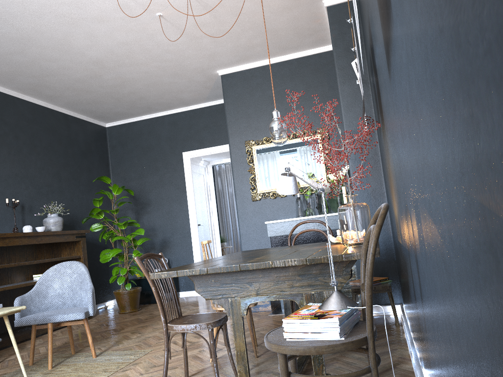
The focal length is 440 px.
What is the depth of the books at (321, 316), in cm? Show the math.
Edge pixels: (283, 322), (359, 311)
Actual size ≈ 30.6 cm
Size in the image = sqrt((359 - 283)^2 + (322 - 311)^2) = 77 px
Distance = focal length * actual size / size in the image = 440 * 30.6 / 77 = 174.9 cm
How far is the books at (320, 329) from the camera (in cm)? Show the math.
Edge pixels: (283, 331), (360, 313)
Actual size ≈ 31.6 cm
Size in the image = sqrt((360 - 283)^2 + (331 - 313)^2) = 79 px
Distance = focal length * actual size / size in the image = 440 * 31.6 / 79 = 176.0 cm
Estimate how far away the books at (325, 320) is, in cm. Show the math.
Edge pixels: (282, 321), (360, 312)
Actual size ≈ 31.1 cm
Size in the image = sqrt((360 - 282)^2 + (321 - 312)^2) = 79 px
Distance = focal length * actual size / size in the image = 440 * 31.1 / 79 = 173.2 cm
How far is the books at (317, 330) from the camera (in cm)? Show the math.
Edge pixels: (283, 331), (359, 318)
Actual size ≈ 30.9 cm
Size in the image = sqrt((359 - 283)^2 + (331 - 318)^2) = 77 px
Distance = focal length * actual size / size in the image = 440 * 30.9 / 77 = 176.6 cm
